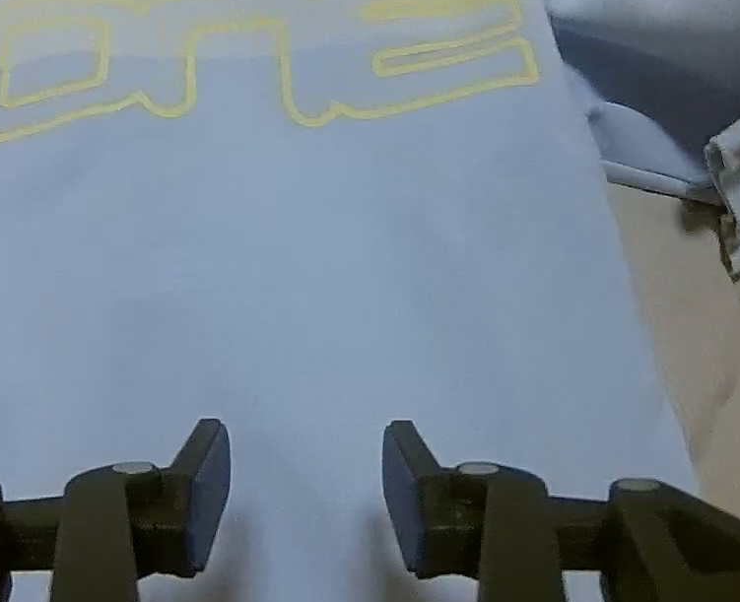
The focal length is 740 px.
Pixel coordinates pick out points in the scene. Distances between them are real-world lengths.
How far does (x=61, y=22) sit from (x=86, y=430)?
0.149 meters

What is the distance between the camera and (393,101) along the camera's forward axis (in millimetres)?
249

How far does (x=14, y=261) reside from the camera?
0.212m

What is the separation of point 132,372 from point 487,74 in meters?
0.162

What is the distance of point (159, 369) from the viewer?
21.0 centimetres

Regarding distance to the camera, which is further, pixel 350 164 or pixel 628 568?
pixel 350 164

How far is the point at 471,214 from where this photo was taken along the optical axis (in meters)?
0.241

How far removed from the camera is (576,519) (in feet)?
0.322

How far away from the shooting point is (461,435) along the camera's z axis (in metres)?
0.213

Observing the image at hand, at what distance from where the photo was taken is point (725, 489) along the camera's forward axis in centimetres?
23.0

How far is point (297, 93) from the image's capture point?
0.245 m

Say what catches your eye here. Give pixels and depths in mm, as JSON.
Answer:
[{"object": "light blue sweatshirt", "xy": [147, 221], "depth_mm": 224}, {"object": "yellow outlined letters", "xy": [137, 63], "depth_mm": 239}]

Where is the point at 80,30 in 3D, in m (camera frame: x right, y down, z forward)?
(-0.105, -0.098, 0.239)

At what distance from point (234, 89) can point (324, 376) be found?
0.341ft

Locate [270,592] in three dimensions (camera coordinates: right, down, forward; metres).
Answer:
(-0.027, 0.082, 0.192)

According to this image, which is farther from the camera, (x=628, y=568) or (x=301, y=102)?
(x=301, y=102)
